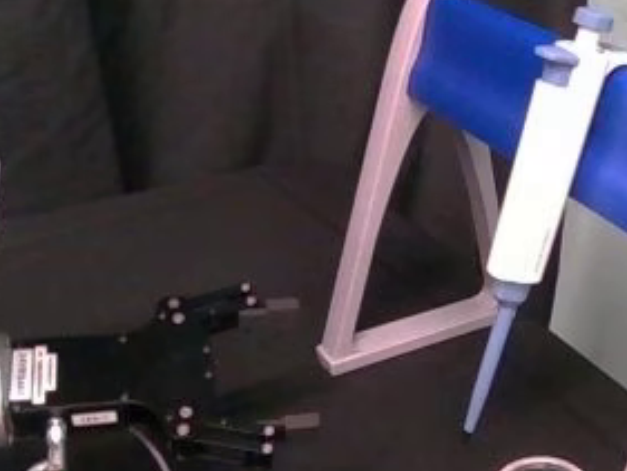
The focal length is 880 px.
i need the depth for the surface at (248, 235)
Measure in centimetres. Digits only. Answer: 83.0
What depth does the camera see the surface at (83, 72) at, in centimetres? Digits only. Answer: 83.3
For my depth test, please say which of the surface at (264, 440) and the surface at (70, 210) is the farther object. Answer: surface at (70, 210)
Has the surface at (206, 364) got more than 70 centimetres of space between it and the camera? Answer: no
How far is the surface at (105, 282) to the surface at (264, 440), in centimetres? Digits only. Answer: 35.1
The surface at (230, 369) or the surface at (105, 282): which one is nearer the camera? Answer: surface at (230, 369)
